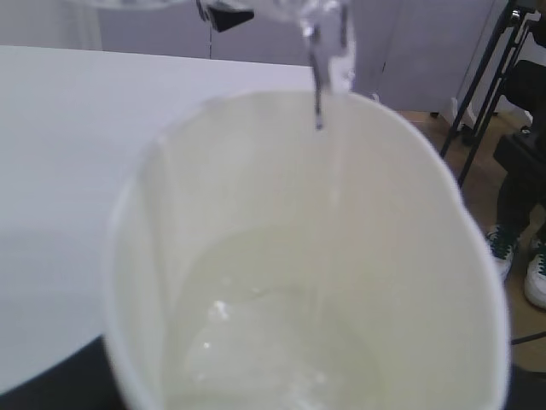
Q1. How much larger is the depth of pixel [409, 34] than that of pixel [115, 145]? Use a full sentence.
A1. The extra depth of pixel [409, 34] over pixel [115, 145] is 54.0 inches.

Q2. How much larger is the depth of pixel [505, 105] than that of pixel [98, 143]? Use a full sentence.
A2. The extra depth of pixel [505, 105] over pixel [98, 143] is 73.9 inches.

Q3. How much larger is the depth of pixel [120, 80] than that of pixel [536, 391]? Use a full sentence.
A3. The extra depth of pixel [120, 80] over pixel [536, 391] is 15.0 inches.

